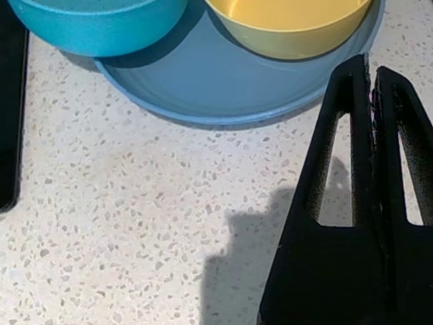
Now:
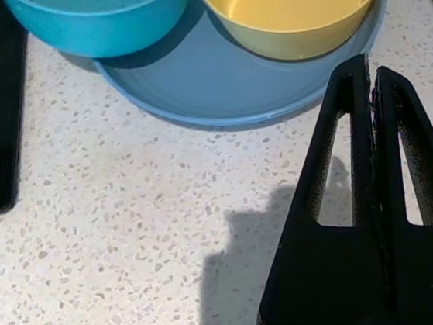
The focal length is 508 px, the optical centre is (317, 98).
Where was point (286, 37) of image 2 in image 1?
[286, 37]
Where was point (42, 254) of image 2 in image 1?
[43, 253]
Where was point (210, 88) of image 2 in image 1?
[210, 88]
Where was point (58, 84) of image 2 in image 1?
[59, 83]
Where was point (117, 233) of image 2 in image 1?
[118, 232]
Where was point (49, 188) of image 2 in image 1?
[51, 186]
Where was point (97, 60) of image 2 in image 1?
[98, 60]
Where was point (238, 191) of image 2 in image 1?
[238, 190]
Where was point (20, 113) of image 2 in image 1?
[21, 112]
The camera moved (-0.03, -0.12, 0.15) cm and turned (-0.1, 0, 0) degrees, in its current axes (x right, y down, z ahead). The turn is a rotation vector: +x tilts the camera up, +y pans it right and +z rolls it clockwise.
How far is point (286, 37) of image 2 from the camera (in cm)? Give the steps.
Same point in image 1: (286, 37)
Lens distortion: small
Without the rotation = (286, 37) rotated by (0.1, 0, 0) degrees = (286, 36)
Parallax in y = 36 − 37 = -1 px, too small to triangulate
Depth by eye ≈ 29.3 cm
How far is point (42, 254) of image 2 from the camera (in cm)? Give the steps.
Same point in image 1: (43, 253)
Lens distortion: small
Without the rotation = (43, 253) rotated by (0.1, 0, 0) degrees = (43, 252)
Parallax in y = 252 − 254 = -2 px, too small to triangulate
Depth by eye ≈ 27.0 cm
